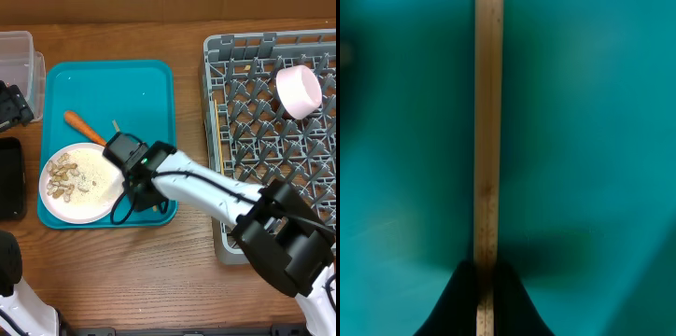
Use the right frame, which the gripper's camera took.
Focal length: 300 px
<question>What is the depth value of the wooden chopstick at (488,140)? A rough figure will do. Answer in a sentence.</question>
<answer>Looking through the camera, the wooden chopstick at (488,140) is about 8 cm away.</answer>
<question>What is the depth value of the spot at (527,26)? A rough figure will do. Answer in a sentence.</question>
<answer>Looking through the camera, the spot at (527,26) is about 8 cm away.</answer>
<question>What is the depth value of the spot at (675,194)? A rough figure will do. Answer in a sentence.</question>
<answer>Looking through the camera, the spot at (675,194) is about 9 cm away.</answer>
<question>What is the depth value of the spot at (628,291)? A rough figure will do. Answer in a sentence.</question>
<answer>Looking through the camera, the spot at (628,291) is about 10 cm away.</answer>
